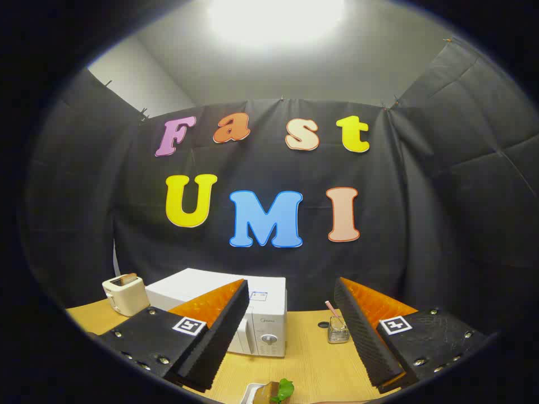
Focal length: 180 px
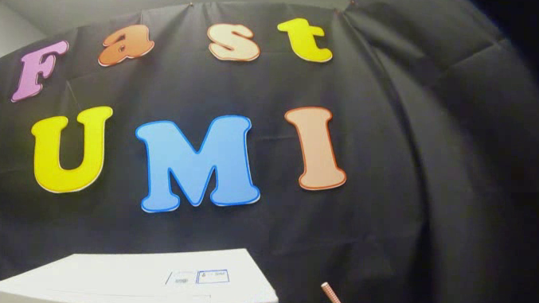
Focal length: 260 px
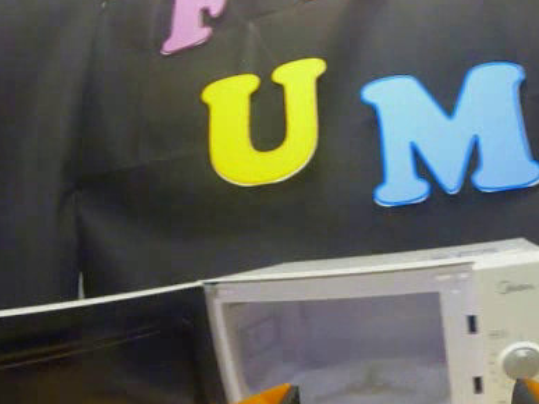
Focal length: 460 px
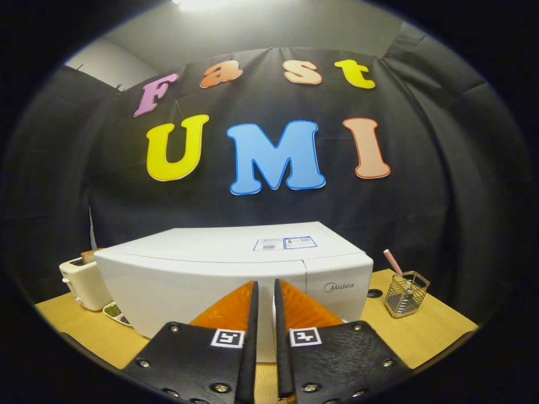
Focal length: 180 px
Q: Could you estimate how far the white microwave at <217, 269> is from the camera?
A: ~17.0 centimetres
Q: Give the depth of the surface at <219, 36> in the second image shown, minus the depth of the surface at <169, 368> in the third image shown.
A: 40.6 centimetres
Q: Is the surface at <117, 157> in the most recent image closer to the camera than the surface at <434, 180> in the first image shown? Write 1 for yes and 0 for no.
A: 0
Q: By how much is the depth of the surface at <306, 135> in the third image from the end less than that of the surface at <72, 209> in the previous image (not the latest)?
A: 47.2 centimetres
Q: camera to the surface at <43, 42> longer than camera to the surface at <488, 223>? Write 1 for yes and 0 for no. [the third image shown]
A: 1
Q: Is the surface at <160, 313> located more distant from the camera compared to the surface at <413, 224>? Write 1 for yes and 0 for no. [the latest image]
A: 0
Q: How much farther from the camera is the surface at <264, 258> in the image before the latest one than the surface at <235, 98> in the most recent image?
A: 35.3 centimetres
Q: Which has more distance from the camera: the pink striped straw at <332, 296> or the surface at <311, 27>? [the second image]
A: the surface at <311, 27>
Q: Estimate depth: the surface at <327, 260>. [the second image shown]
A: ~70.1 centimetres
